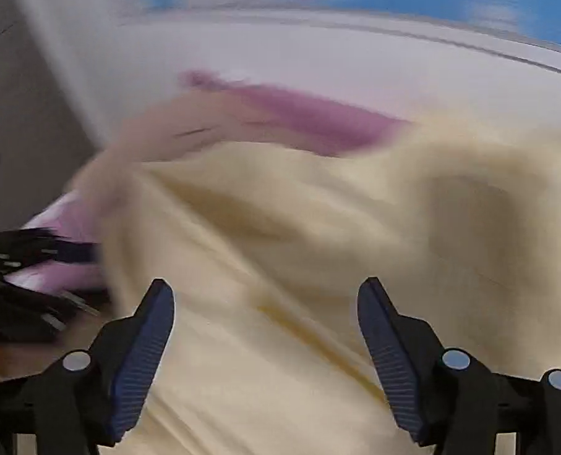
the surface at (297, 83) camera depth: 0.446 metres
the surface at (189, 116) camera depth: 0.455 metres
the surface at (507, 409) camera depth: 0.069 metres
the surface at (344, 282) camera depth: 0.270 metres
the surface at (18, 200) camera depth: 1.306 metres
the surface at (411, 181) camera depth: 0.292 metres
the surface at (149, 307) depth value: 0.104 metres
